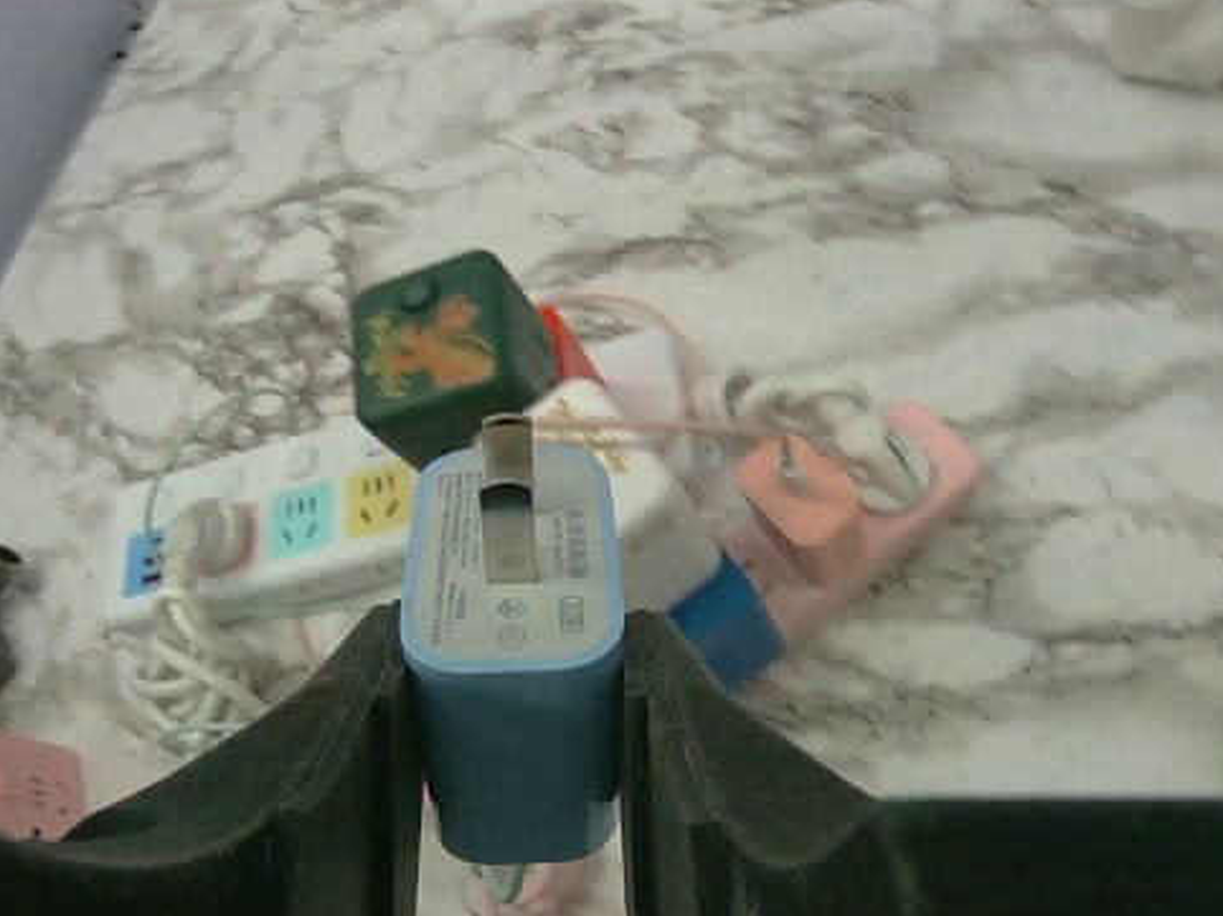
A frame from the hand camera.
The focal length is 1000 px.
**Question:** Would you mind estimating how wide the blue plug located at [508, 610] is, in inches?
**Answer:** About 1.0 in, judging by the image.

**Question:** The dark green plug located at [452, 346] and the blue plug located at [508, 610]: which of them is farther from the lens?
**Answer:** The dark green plug, it's more distant.

